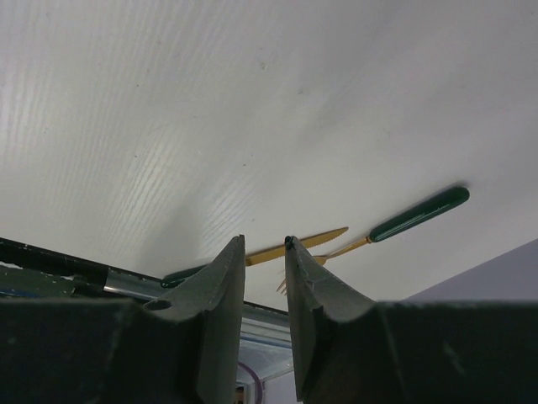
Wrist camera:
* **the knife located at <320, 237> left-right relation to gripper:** Right
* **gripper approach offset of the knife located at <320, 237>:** 76mm
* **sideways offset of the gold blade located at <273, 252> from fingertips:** Right 6mm
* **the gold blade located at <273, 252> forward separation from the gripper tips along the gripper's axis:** 74mm
